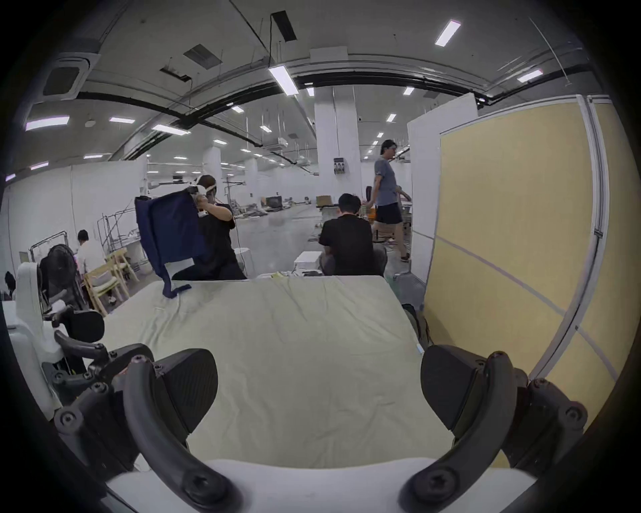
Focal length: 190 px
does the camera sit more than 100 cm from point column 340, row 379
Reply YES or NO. NO.
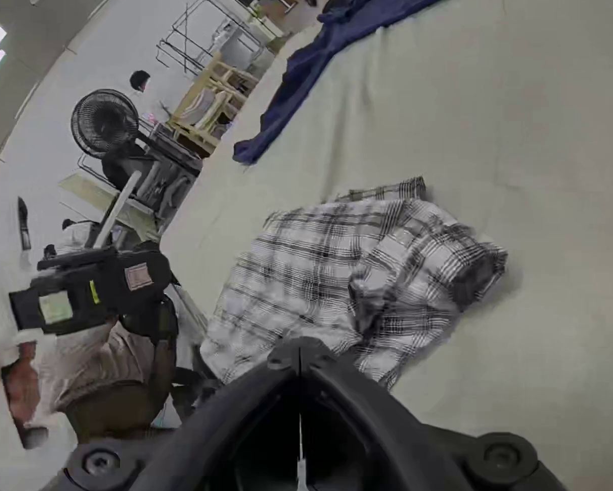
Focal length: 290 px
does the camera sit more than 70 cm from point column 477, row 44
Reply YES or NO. NO.
